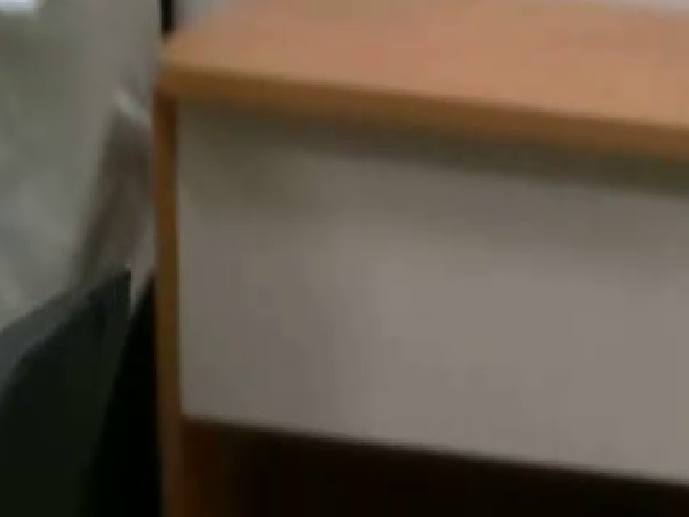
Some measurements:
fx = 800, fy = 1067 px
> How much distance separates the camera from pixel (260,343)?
Around 0.460 m.
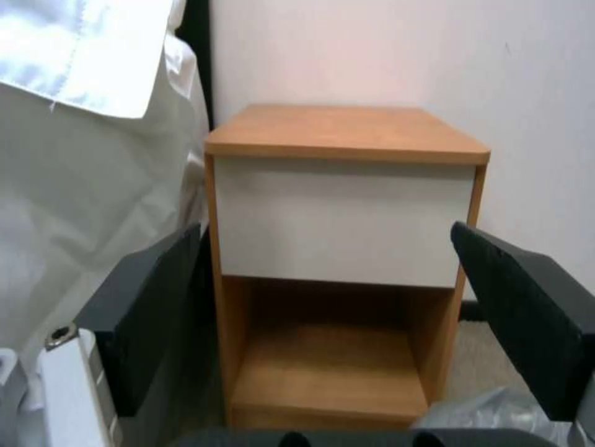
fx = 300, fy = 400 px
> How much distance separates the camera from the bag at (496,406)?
Around 0.284 m.
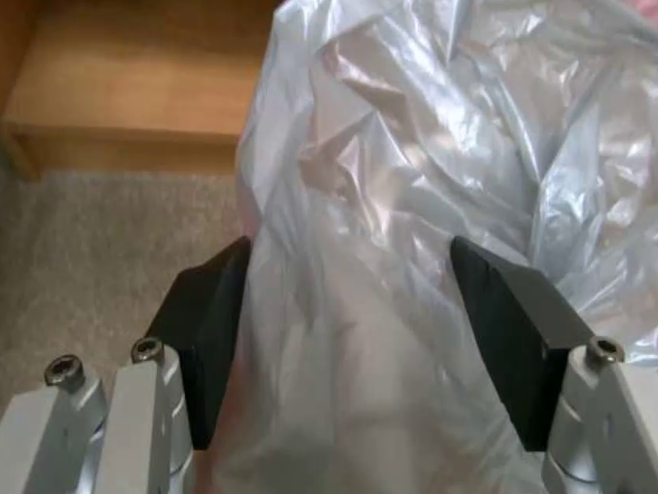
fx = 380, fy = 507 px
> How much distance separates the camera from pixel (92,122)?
Around 0.356 m.
